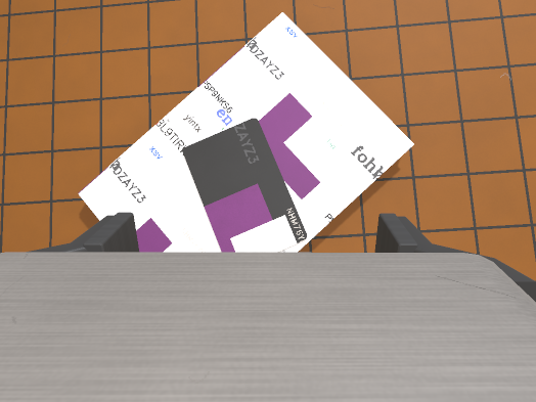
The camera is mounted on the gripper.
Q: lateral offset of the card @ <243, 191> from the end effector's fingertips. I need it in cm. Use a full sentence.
The lateral offset of the card @ <243, 191> from the gripper fingertips is 1.4 centimeters to the left.
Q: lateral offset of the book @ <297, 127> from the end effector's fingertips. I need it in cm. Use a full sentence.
The lateral offset of the book @ <297, 127> from the gripper fingertips is 2.0 centimeters to the right.
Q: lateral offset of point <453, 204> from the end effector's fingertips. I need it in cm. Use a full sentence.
The lateral offset of point <453, 204> from the gripper fingertips is 12.4 centimeters to the right.
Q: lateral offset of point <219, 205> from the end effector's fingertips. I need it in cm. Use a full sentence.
The lateral offset of point <219, 205> from the gripper fingertips is 3.0 centimeters to the left.
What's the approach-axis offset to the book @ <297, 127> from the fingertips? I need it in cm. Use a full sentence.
Counting only the direction the gripper points, the book @ <297, 127> is ahead of the jaw tips by 9.3 centimeters.
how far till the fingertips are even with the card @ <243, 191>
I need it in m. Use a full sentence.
To be level with the card @ <243, 191>, the gripper must still advance 0.076 meters.
